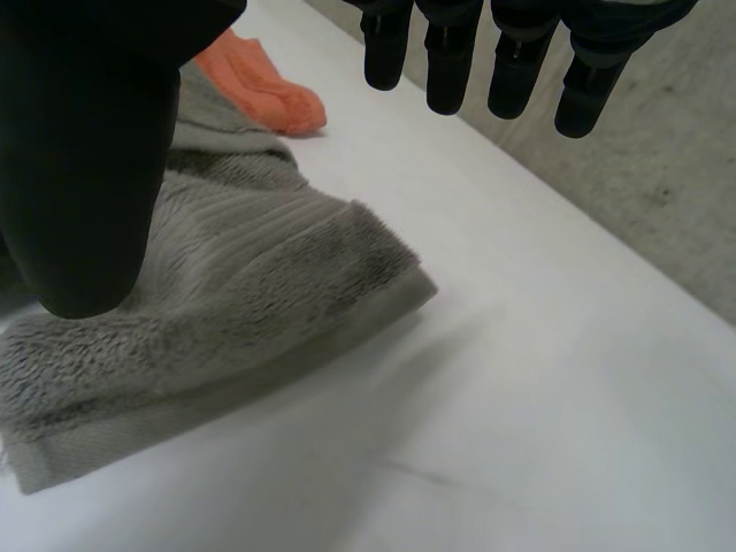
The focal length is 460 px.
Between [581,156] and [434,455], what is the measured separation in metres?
0.504

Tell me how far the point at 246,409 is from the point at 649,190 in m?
0.556

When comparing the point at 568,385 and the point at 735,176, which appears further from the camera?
the point at 735,176

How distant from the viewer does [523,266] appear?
1.378ft

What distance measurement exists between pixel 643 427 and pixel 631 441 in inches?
0.91

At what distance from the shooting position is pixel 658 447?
296mm

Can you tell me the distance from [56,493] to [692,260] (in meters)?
0.643

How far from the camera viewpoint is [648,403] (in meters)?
0.329

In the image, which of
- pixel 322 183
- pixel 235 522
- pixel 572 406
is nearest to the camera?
pixel 235 522

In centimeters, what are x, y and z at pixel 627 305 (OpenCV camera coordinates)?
(25.9, 3.3, 44.3)

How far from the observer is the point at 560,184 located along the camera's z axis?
62.0 cm

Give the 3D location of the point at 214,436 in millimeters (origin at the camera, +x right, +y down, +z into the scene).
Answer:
(-66, 73, 200)

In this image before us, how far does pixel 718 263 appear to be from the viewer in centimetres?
52.7

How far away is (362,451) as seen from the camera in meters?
0.219

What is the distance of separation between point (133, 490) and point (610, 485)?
24.8 centimetres

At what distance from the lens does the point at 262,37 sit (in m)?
0.604

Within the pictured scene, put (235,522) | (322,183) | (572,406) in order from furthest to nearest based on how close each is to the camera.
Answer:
(322,183), (572,406), (235,522)

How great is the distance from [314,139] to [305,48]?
258 mm

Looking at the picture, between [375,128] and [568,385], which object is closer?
[568,385]

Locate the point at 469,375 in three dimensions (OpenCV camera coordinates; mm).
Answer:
(66, 64, 281)

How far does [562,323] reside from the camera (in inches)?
14.44

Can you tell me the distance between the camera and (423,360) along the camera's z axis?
27.7cm

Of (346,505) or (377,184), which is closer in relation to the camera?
(346,505)
